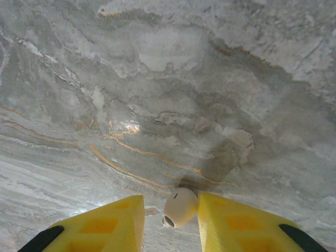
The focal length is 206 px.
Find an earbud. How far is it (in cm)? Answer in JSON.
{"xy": [178, 207], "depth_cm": 9.1}
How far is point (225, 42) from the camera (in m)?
0.067
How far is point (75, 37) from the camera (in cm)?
7.6
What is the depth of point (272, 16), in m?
0.061
